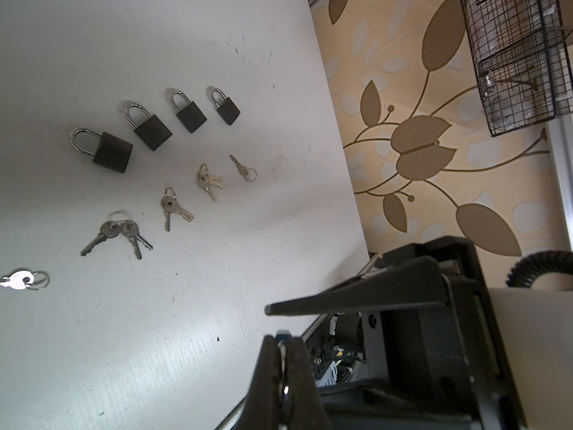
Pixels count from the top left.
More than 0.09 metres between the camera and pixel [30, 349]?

yes

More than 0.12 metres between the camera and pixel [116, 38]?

yes

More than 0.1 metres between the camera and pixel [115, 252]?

yes

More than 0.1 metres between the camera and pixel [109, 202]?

yes

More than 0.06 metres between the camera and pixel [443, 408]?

yes

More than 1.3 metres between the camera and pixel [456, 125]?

no

